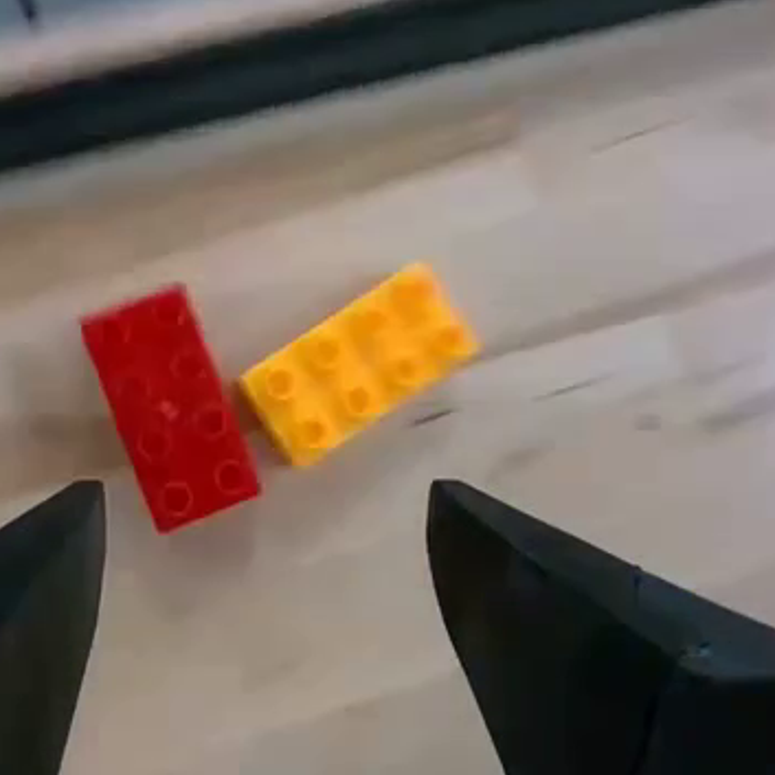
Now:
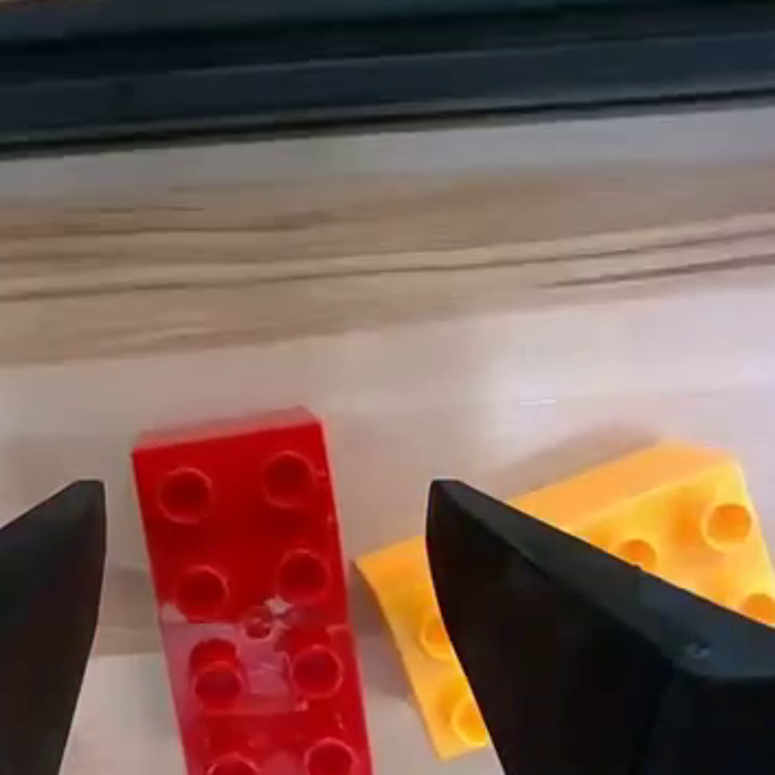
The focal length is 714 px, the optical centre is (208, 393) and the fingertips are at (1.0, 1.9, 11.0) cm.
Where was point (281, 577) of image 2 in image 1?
[180, 377]
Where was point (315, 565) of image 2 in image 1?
[198, 367]
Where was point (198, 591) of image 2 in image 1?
[131, 392]
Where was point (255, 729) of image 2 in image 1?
[182, 465]
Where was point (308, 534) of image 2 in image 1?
[192, 351]
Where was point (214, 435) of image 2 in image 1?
[128, 306]
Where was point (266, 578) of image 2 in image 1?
[171, 379]
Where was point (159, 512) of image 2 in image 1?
[100, 354]
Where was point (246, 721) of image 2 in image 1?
[176, 461]
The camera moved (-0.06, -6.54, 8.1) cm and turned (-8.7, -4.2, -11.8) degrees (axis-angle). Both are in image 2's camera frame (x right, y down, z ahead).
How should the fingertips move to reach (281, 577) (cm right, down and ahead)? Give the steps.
Same point in image 1: (180, 377)
Lens distortion: small
With the camera's turn undone = (180, 377) rotated by (8.7, 4.2, 11.8) degrees = (247, 268)
Parallax in y = 268 - 577 = -309 px
Pixels from centre = 268 - 393 = -125 px
Depth = (focal length * move down - pixels from centre * move ahead) / parallax = (714 * (-6.54) - (-125) * 8.1) / (-309) = (-4669.56 - (-1012.5)) / (-309) = -3657.06 / (-309) = 11.8 cm
Right of the camera = (x - centre x) * depth / focal length = (281 - 208) * 11.8 / 714 = 1.2 cm
Down from the camera = (y - centre y) * depth / focal length = (577 - 393) * 11.8 / 714 = 3.0 cm
From the fingertips = (right, down, depth) - fingertips = (1.2, 3.0, 11.8) - (1.0, 1.9, 11.0) = (0.2, 1.1, 0.8) cm
Between the fingers? maybe
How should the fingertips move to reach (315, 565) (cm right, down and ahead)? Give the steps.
Same point in image 1: (198, 367)
Lens distortion: small
With the camera's turn undone = (198, 367) rotated by (8.7, 4.2, 11.8) degrees = (267, 261)
Parallax in y = 261 - 565 = -304 px
Pixels from centre = 261 - 393 = -132 px
Depth = (focal length * move down - pixels from centre * move ahead) / parallax = (714 * (-6.54) - (-132) * 8.1) / (-304) = (-4669.56 - (-1069.2)) / (-304) = -3600.36 / (-304) = 11.8 cm
Right of the camera = (x - centre x) * depth / focal length = (315 - 208) * 11.8 / 714 = 1.8 cm
Down from the camera = (y - centre y) * depth / focal length = (565 - 393) * 11.8 / 714 = 2.8 cm
From the fingertips = (right, down, depth) - fingertips = (1.8, 2.8, 11.8) - (1.0, 1.9, 11.0) = (0.8, 0.9, 0.8) cm
Between the fingers? maybe
